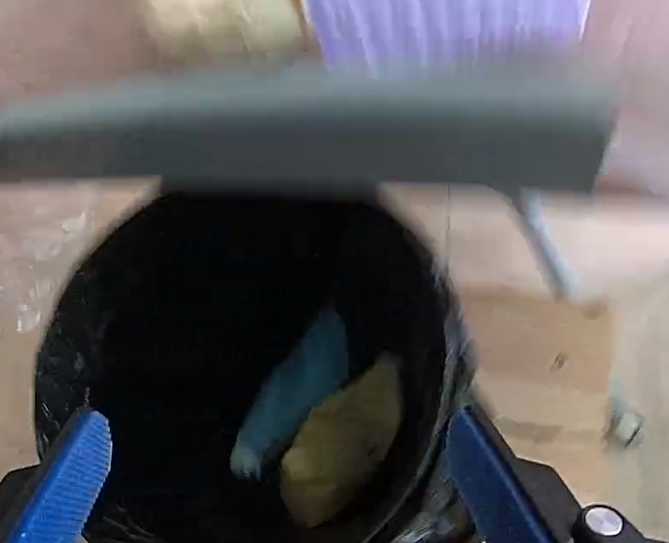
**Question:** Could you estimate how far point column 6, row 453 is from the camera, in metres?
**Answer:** 1.017 metres

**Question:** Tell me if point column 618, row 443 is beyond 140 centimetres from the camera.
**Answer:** No

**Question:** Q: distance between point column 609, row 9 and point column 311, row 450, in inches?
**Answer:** 10.9 inches

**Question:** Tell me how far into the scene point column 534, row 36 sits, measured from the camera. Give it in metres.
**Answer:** 0.115 metres

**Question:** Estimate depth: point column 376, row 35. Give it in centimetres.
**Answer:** 11.5 centimetres

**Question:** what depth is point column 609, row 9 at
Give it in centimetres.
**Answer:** 11.8 centimetres

